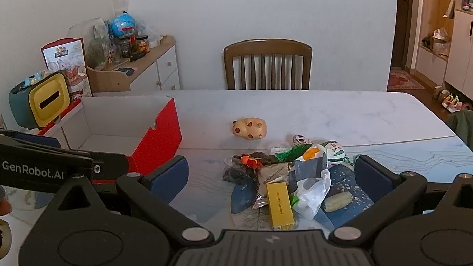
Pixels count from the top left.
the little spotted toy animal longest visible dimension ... 7.4 cm
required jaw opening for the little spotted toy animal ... 4.6 cm
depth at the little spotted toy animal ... 55.0 cm
